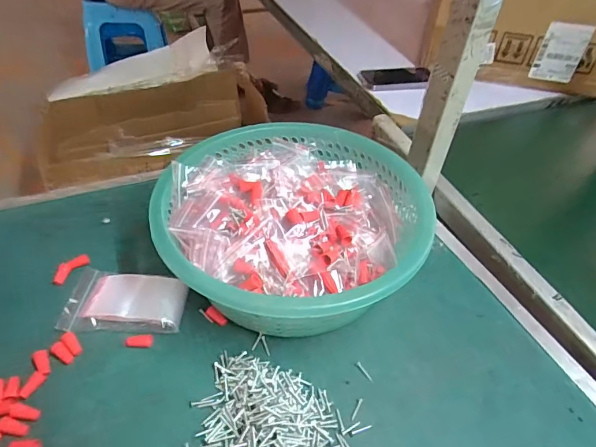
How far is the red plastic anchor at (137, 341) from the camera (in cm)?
40.3
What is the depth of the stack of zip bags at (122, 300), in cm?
43.2
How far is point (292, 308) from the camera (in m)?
0.404
